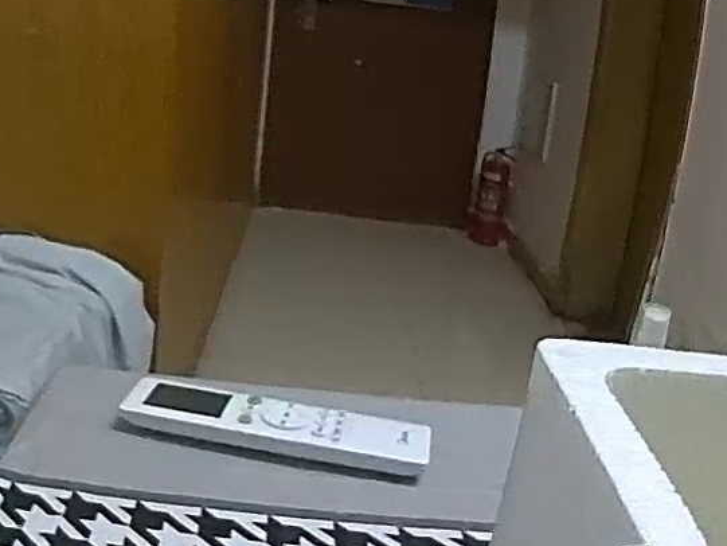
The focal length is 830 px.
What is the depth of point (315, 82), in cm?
383.2
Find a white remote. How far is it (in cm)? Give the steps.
Position in the image: (165, 406)
Endpoints: (125, 399), (429, 454)
Apparent size = sqrt((429 - 125)^2 + (454 - 399)^2) = 309 px
Real size ≈ 19.3 cm
Depth = focal length * real size / apparent size = 830 * 19.3 / 309 = 51.8 cm
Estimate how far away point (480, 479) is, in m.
0.491
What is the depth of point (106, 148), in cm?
142.2
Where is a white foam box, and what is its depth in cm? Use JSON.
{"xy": [590, 460], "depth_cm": 20.9}
